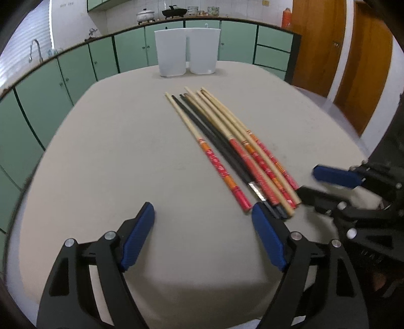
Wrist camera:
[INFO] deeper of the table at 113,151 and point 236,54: point 236,54
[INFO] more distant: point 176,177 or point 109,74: point 109,74
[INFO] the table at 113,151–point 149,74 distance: 12.0in
